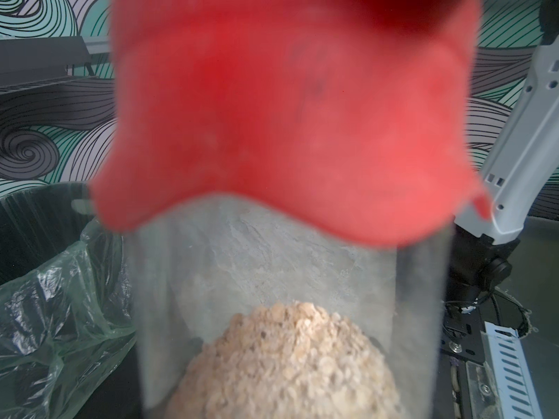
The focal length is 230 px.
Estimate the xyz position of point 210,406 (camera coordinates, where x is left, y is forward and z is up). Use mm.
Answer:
(21, 70, -56)

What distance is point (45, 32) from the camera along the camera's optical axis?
470mm

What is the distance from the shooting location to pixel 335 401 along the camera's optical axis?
69 mm

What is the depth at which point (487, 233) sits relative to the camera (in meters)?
0.29

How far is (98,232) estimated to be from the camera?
7.71 inches

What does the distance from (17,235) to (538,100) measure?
1.887 ft

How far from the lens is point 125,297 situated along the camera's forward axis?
8.19 inches

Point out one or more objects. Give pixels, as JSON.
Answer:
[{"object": "oatmeal", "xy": [285, 362]}]

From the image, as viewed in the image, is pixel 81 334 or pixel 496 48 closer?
pixel 81 334

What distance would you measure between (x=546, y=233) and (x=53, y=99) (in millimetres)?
1065

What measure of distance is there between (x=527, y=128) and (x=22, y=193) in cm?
55.1

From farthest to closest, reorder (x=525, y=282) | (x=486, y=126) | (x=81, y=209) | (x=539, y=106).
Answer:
(x=486, y=126) → (x=525, y=282) → (x=81, y=209) → (x=539, y=106)

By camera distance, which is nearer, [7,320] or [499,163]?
[7,320]

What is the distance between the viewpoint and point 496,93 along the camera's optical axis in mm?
489

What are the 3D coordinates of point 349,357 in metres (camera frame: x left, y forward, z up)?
(-0.024, 0.079, -0.047)

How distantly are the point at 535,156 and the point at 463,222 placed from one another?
100 mm

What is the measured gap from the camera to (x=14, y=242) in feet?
0.90

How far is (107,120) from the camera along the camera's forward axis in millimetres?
599
